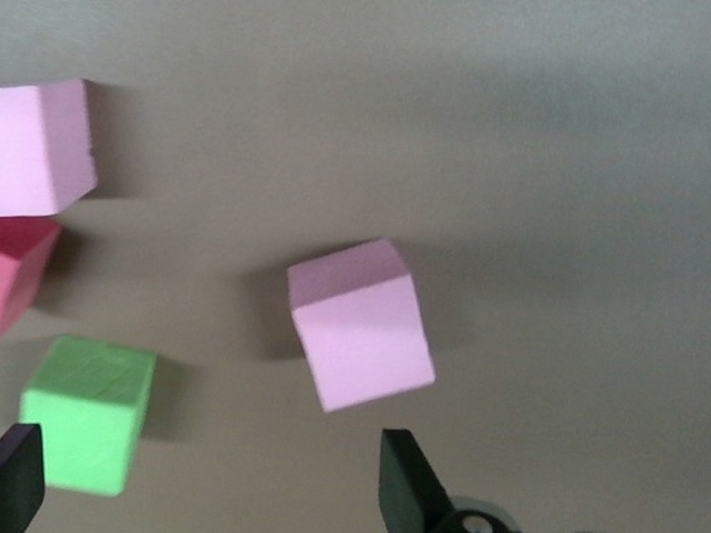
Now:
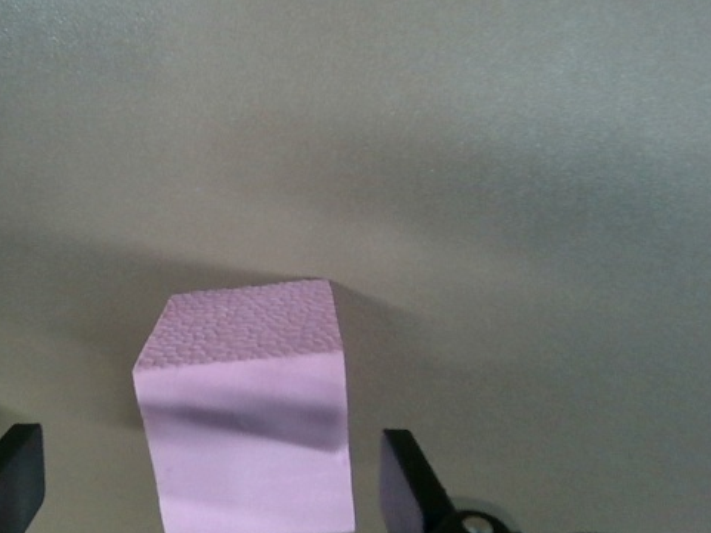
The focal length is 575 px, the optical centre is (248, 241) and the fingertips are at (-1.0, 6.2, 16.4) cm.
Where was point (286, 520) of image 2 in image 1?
[393, 382]
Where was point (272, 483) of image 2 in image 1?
[381, 361]
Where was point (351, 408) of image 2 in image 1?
[422, 311]
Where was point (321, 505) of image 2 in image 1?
[412, 369]
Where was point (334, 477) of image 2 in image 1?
[417, 351]
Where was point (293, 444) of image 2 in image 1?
[388, 336]
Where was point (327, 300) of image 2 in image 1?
[390, 249]
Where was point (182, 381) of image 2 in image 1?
[319, 311]
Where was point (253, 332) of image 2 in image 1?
[350, 276]
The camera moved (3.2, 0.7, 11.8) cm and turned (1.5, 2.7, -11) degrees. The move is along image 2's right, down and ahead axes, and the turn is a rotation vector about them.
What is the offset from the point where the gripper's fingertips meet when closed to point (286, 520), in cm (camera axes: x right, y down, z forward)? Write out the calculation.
Match in image 1: (393, 382)
Lens distortion: small
Without the rotation = (393, 382) rotated by (-1.5, -2.7, 11) degrees = (335, 419)
Shift in y = 419 - 520 = -101 px
Pixels from centre = 419 - 241 = 178 px
Depth = (focal length · move down - pixels from centre · move ahead) / shift = (575 · 0.7 - 178 · 11.8) / (-101) = (402.5 - 2100.4) / (-101) = -1697.9 / (-101) = 16.8 cm
Right of the camera = (x - centre x) · depth / focal length = (286 - 248) · 16.8 / 575 = 1.1 cm
Down from the camera = (y - centre y) · depth / focal length = (520 - 241) · 16.8 / 575 = 8.2 cm
Offset = (right, down, depth) - fingertips = (1.1, 8.2, 16.8) - (-1.0, 6.2, 16.4) = (2.1, 2.0, 0.4) cm
Between the fingers? no
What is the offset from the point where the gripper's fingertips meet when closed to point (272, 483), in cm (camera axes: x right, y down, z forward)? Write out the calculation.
Match in image 1: (381, 361)
Lens distortion: small
Without the rotation = (381, 361) rotated by (-1.5, -2.7, 11) degrees = (327, 396)
Shift in y = 396 - 483 = -87 px
Pixels from centre = 396 - 241 = 155 px
Depth = (focal length · move down - pixels from centre · move ahead) / shift = (575 · 0.7 - 155 · 11.8) / (-87) = (402.5 - 1829) / (-87) = -1426.5 / (-87) = 16.4 cm
Right of the camera = (x - centre x) · depth / focal length = (272 - 248) · 16.4 / 575 = 0.7 cm
Down from the camera = (y - centre y) · depth / focal length = (483 - 241) · 16.4 / 575 = 6.9 cm
Offset = (right, down, depth) - fingertips = (0.7, 6.9, 16.4) - (-1.0, 6.2, 16.4) = (1.7, 0.7, 0.0) cm
Between the fingers? yes
